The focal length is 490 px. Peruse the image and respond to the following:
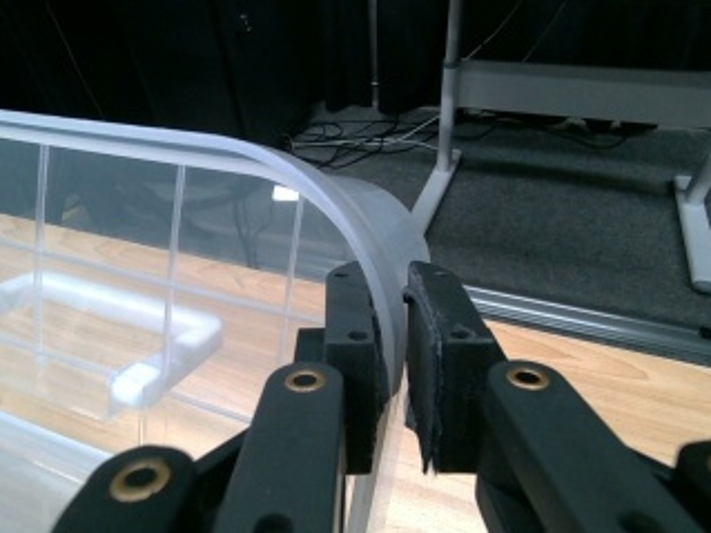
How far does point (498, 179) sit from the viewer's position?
1644mm

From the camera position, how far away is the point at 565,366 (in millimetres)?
349

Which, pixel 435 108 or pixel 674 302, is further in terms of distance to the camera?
pixel 435 108

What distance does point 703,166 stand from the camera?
137.0 cm

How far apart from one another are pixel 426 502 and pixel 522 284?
3.592ft

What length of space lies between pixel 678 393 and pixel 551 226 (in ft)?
3.952

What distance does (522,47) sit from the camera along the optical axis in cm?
154.4

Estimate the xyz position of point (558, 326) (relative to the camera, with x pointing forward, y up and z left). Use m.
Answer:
(1.187, -0.147, -0.496)

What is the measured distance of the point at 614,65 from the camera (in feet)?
4.952

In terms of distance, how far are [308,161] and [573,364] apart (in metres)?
1.549

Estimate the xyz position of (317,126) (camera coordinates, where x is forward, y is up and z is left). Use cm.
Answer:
(199.0, 57.7, 15.5)

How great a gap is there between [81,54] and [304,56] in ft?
2.760

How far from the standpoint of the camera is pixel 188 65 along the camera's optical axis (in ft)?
4.656

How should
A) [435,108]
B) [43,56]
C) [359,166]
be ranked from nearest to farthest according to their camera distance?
[43,56] < [359,166] < [435,108]

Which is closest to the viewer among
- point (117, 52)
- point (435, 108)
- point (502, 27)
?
point (117, 52)

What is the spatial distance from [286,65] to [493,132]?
0.817m

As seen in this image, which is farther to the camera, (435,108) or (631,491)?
(435,108)

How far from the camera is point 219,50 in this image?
1.366 metres

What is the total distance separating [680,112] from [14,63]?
1743 millimetres

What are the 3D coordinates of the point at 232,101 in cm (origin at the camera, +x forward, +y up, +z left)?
(147.4, 50.4, 37.4)

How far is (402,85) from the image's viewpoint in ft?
6.386

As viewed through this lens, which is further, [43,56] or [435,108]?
[435,108]

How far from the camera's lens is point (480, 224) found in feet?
4.872
